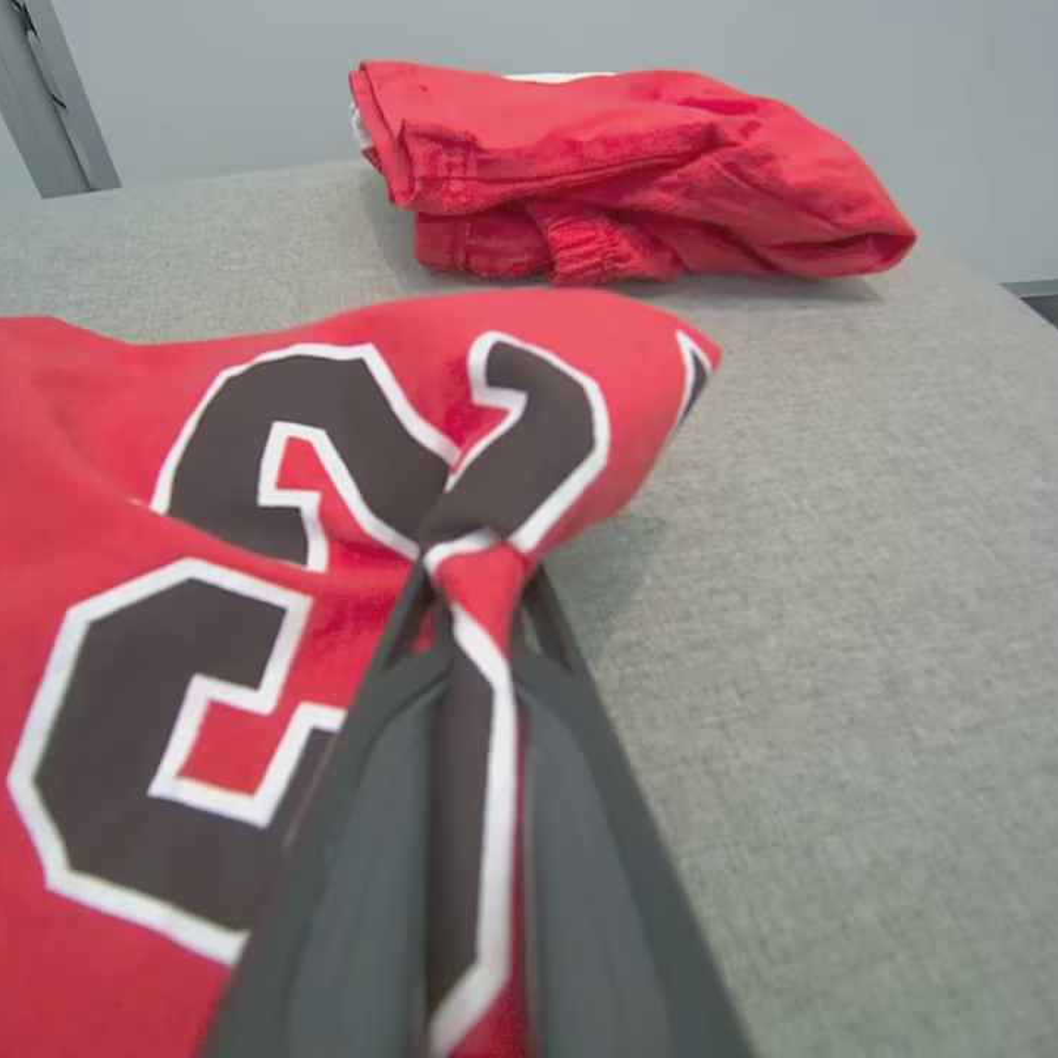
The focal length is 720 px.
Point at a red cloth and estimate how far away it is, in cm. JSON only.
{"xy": [648, 174], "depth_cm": 20.0}
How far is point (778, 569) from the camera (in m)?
0.16
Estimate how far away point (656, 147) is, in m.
0.20
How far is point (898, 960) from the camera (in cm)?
10.9
